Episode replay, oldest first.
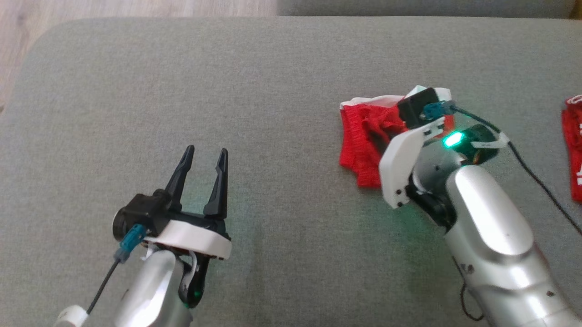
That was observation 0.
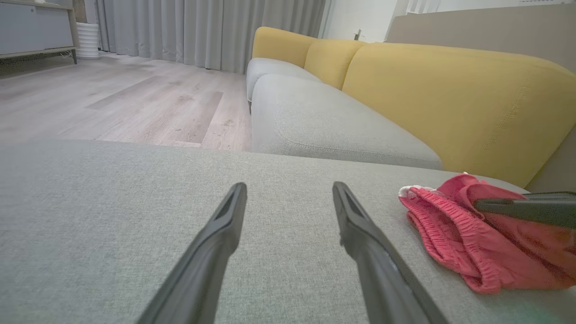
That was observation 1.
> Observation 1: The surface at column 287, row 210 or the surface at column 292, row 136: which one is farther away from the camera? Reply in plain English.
Between the surface at column 287, row 210 and the surface at column 292, row 136, the more distant from the lens is the surface at column 292, row 136.
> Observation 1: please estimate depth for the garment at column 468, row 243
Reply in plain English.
The garment at column 468, row 243 lies at roughly 200 millimetres from the camera.
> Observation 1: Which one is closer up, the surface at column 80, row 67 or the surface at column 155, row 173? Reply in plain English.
Between the surface at column 80, row 67 and the surface at column 155, row 173, the one that comes first in depth is the surface at column 155, row 173.
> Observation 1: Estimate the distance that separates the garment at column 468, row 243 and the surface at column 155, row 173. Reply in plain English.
Between the garment at column 468, row 243 and the surface at column 155, row 173, the distance is 342 millimetres.
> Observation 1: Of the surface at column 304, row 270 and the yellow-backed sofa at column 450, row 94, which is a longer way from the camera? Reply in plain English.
Measured from the camera, the farther of the surface at column 304, row 270 and the yellow-backed sofa at column 450, row 94 is the yellow-backed sofa at column 450, row 94.
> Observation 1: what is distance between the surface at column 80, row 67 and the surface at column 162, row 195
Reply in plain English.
The surface at column 162, row 195 lies at a distance from the surface at column 80, row 67 of about 2707 millimetres.
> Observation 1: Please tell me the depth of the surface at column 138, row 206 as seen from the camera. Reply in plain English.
The camera is separated from the surface at column 138, row 206 by 213 millimetres.
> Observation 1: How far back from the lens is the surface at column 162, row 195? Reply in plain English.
The distance from the camera to the surface at column 162, row 195 is 233 millimetres.
